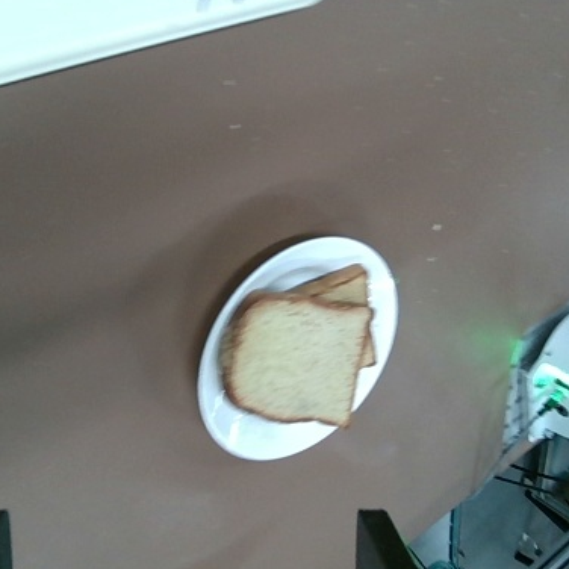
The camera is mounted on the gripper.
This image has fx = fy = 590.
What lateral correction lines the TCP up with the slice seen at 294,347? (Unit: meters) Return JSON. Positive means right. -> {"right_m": 0.069}
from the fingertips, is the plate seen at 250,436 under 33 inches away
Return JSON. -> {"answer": true}
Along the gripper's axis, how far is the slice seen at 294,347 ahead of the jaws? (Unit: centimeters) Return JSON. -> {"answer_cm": 32.5}
